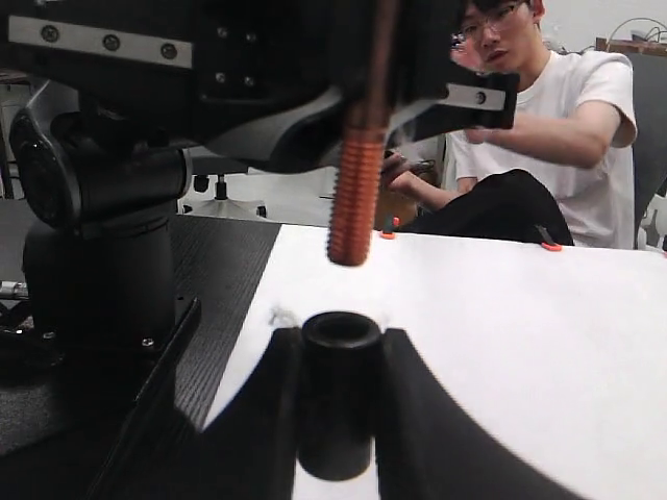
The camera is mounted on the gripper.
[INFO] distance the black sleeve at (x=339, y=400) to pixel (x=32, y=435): 26 centimetres
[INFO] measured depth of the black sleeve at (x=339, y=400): 11 centimetres
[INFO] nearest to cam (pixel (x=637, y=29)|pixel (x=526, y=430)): pixel (x=526, y=430)
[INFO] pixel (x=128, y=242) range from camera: 33 centimetres
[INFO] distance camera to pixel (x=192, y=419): 31 centimetres
